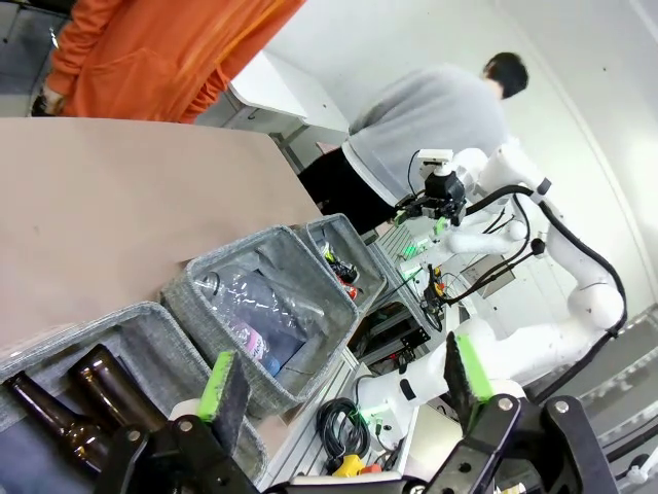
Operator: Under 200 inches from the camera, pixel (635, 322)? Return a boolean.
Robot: true
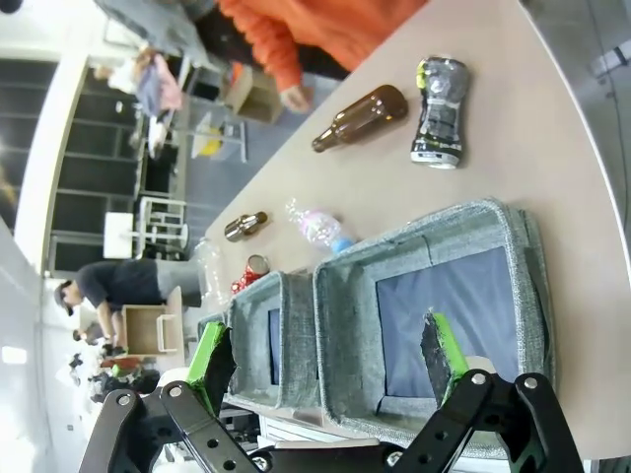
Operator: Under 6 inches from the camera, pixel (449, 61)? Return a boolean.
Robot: false
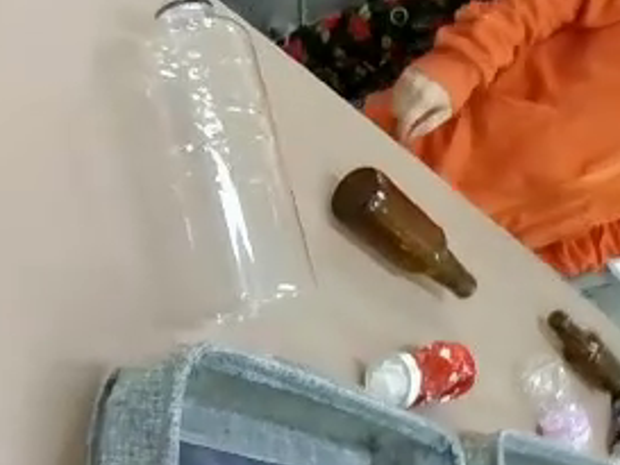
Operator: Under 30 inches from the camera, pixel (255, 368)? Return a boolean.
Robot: true
